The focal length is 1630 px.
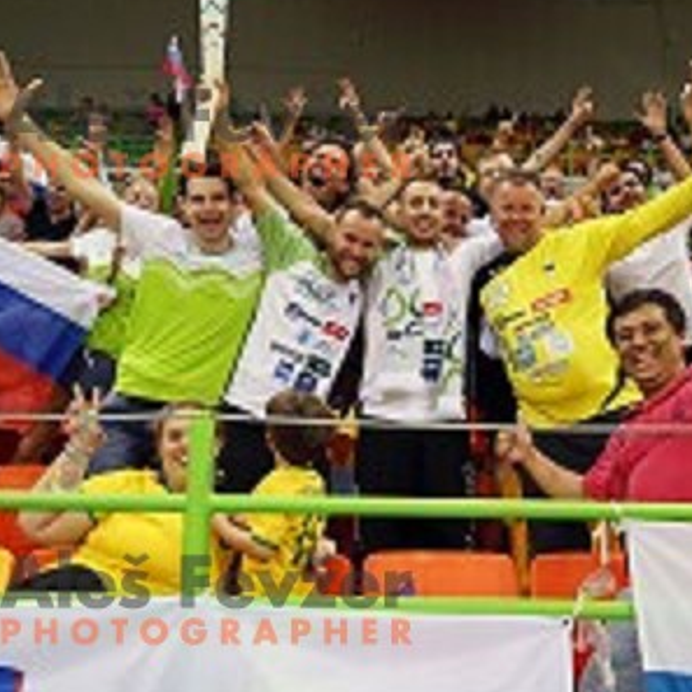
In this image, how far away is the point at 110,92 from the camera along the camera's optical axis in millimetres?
25667

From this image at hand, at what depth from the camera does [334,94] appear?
85.9 feet

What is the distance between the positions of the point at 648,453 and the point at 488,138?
19.8 m

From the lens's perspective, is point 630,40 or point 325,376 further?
point 630,40

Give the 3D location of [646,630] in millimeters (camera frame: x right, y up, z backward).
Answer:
(807, -763, -4348)

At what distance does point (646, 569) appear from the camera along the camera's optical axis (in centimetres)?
437

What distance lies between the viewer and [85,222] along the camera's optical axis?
746 centimetres

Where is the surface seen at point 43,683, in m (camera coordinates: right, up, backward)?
(-0.81, -0.90, -4.36)

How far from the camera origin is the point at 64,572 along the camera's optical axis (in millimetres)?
4592

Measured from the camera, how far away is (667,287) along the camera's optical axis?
5798 millimetres

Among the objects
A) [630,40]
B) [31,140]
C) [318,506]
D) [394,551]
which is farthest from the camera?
[630,40]

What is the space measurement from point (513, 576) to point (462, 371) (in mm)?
806

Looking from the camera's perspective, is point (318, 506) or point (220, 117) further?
point (220, 117)

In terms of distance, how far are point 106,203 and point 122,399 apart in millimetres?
727

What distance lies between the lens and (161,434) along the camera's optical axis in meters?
5.02

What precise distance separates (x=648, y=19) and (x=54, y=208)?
20.2 m

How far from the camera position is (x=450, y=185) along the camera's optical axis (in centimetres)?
743

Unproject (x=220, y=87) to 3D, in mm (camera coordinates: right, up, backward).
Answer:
(-461, 949, -5993)

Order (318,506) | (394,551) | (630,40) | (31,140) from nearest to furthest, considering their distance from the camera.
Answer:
1. (318,506)
2. (394,551)
3. (31,140)
4. (630,40)

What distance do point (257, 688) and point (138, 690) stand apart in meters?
0.32

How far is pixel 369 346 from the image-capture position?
550cm

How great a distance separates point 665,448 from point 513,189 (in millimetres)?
1337

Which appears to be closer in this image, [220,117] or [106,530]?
[106,530]
